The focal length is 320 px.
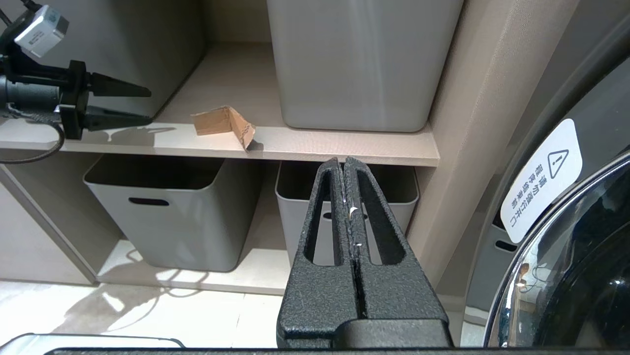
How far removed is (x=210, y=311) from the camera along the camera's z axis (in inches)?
29.36

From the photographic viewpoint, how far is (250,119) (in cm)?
54.8

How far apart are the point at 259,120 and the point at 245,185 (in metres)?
0.275

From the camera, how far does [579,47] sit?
28.1 cm

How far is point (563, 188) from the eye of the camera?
0.214 metres

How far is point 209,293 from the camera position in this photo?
77.8cm

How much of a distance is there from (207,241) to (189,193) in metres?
0.150

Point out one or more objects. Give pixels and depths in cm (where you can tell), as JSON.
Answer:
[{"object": "washer door", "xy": [566, 257]}, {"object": "tan folded scrap", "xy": [224, 125], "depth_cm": 52.3}]

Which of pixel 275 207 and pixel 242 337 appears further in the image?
pixel 275 207

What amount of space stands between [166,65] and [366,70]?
14.46 inches

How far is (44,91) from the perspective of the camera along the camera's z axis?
35.5 cm

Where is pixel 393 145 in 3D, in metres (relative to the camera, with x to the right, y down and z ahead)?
(0.119, -0.052, 0.496)

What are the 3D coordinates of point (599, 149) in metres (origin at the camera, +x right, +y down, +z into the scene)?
(0.172, -0.018, 0.193)

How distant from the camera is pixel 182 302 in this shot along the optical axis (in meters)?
0.759

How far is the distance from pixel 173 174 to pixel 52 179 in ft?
0.973

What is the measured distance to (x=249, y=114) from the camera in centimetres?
55.8

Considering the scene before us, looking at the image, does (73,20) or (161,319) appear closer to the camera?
(73,20)
